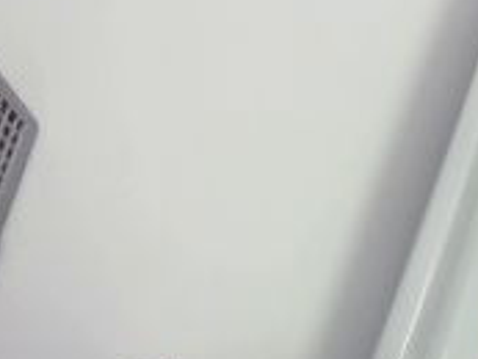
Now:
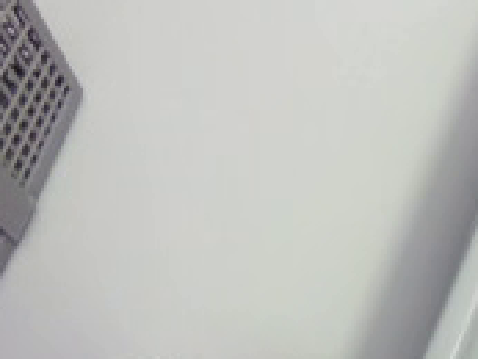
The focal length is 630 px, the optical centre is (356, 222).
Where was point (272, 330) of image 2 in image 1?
[228, 350]
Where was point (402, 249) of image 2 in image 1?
[351, 264]
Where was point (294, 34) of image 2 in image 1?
[240, 51]
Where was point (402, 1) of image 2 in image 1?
[347, 9]
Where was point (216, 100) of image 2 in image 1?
[167, 124]
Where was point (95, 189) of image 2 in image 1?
[54, 219]
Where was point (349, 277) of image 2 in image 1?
[301, 294]
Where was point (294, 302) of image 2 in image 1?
[248, 322]
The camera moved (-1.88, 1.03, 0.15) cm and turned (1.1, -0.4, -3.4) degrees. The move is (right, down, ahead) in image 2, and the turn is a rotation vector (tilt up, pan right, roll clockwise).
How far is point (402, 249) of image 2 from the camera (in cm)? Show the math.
Match in image 1: (351, 264)
Lens distortion: small
Corrected for the turn = (351, 264) rotated by (-1.1, 0.4, 3.4) degrees = (353, 276)
Disparity in x = 353 - 402 = -49 px
Pixels from centre = 353 - 356 = -3 px
Depth = (focal length · move right - pixels from centre · move ahead) / disparity = (630 · (-1.88) - (-3) · 0.15) / (-49) = (-1184.4 - (-0.45)) / (-49) = -1183.95 / (-49) = 24.2 cm
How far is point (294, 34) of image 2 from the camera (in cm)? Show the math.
Match in image 1: (240, 51)
Lens distortion: too large to triangulate
Depth ≈ 28.8 cm
